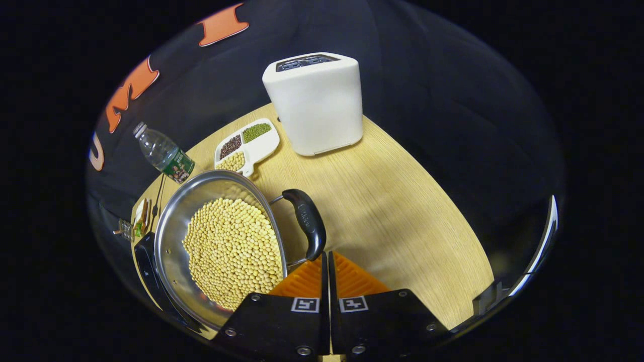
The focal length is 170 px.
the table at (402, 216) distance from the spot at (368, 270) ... 9 centimeters.
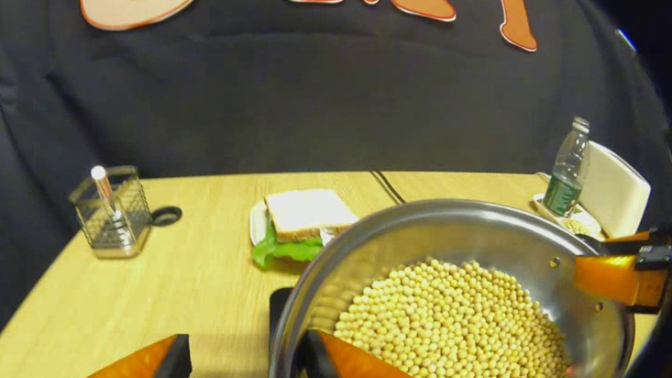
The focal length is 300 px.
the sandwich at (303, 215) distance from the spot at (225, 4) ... 44 centimeters.
